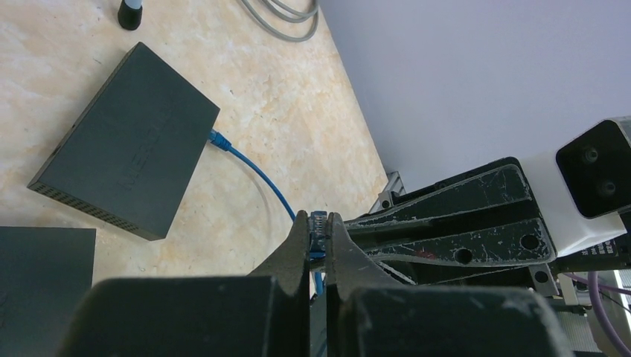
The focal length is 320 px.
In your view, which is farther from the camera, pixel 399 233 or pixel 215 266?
pixel 215 266

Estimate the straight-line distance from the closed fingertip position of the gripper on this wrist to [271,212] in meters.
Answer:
0.291

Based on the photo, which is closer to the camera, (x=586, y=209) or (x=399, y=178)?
(x=586, y=209)

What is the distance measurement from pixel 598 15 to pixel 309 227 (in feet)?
2.357

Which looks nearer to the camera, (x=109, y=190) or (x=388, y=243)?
(x=388, y=243)

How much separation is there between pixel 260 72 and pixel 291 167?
0.490ft

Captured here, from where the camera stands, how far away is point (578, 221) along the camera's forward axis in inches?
6.25

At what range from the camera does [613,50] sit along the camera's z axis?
0.563 metres

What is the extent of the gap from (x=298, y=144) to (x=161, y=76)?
0.242 meters

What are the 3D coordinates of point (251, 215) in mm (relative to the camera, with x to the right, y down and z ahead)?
(-87, 46, 401)

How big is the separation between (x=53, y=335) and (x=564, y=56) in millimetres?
810

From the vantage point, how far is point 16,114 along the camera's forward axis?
234 millimetres

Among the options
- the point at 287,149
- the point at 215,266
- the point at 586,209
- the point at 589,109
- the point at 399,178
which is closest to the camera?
the point at 586,209

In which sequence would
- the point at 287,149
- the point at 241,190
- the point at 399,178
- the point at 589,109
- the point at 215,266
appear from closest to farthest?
the point at 215,266 < the point at 241,190 < the point at 287,149 < the point at 589,109 < the point at 399,178

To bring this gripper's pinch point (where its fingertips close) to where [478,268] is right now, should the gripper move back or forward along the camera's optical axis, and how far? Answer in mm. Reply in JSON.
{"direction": "forward", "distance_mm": 26}

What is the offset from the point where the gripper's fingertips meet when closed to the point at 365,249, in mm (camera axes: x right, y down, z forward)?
(23, 17, 16)

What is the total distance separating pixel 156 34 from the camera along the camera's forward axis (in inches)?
13.60

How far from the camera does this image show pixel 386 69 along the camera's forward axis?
74.6 centimetres

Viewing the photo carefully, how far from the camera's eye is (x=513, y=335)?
31 millimetres

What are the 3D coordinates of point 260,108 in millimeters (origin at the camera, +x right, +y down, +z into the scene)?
(-87, -99, 459)

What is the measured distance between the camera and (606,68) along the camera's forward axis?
0.576m

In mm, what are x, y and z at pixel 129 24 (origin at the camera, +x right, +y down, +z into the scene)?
(-188, -151, 311)

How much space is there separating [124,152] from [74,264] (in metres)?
0.094

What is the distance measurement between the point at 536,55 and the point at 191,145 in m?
0.653

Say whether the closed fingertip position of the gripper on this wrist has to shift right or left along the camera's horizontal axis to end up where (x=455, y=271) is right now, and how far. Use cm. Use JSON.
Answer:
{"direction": "right", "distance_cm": 7.6}

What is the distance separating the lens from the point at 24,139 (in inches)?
9.23

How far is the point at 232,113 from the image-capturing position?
413 mm
